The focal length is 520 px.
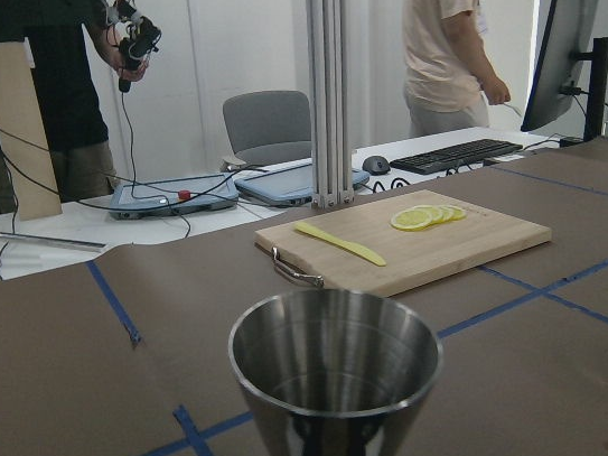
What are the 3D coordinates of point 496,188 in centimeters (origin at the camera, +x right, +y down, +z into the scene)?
(34.3, -7.0, 93.9)

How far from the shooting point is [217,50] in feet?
8.70

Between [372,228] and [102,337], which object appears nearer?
[102,337]

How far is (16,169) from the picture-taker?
115.5 cm

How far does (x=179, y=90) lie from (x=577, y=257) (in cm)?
229.2

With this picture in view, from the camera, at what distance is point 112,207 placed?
116.7cm

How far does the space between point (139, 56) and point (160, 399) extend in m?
1.05

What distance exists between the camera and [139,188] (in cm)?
128.9

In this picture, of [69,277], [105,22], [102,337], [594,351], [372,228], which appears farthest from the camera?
[105,22]

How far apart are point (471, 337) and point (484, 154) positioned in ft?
3.83

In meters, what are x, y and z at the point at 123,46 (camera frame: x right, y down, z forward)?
(-0.441, -0.444, 1.267)

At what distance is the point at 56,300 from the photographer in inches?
23.29

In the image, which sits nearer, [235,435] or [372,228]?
[235,435]

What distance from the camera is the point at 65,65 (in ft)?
4.83

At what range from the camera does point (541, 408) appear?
0.40 meters

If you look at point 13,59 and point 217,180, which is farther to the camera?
point 217,180

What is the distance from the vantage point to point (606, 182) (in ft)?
3.12

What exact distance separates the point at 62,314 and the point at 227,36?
92.84 inches

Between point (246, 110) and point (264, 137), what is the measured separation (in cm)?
14.4

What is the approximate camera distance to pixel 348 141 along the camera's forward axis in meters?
0.84

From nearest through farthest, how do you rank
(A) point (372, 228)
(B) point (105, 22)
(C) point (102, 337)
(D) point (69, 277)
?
1. (C) point (102, 337)
2. (D) point (69, 277)
3. (A) point (372, 228)
4. (B) point (105, 22)

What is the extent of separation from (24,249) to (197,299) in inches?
23.19

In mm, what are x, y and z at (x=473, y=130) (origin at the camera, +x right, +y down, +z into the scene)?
(622, -359, 1942)
